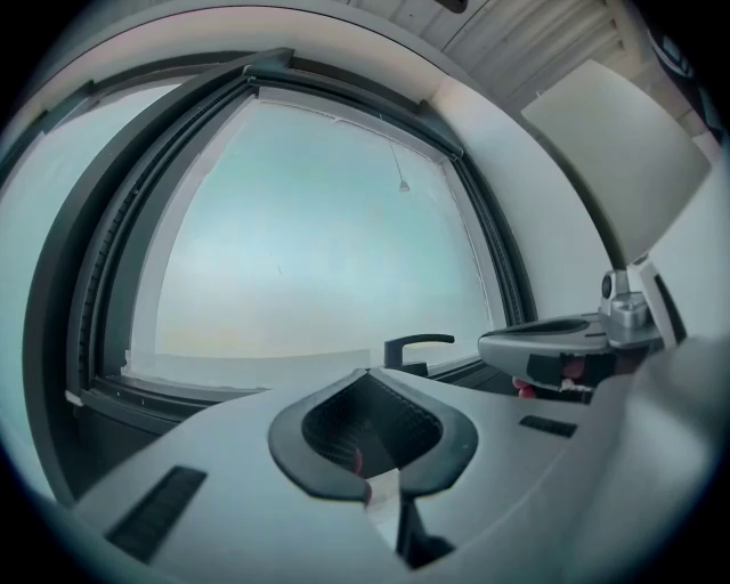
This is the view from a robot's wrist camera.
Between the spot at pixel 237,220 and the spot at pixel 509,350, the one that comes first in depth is the spot at pixel 509,350.
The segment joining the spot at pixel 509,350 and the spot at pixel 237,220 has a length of 0.355 meters.
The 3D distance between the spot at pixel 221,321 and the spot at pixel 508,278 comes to 0.635 meters.
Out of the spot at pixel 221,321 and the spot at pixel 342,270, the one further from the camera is the spot at pixel 342,270.
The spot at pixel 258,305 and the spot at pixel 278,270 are 0.058 meters apart.
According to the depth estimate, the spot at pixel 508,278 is 0.408 meters from the camera.
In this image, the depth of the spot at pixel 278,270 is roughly 0.239 meters.
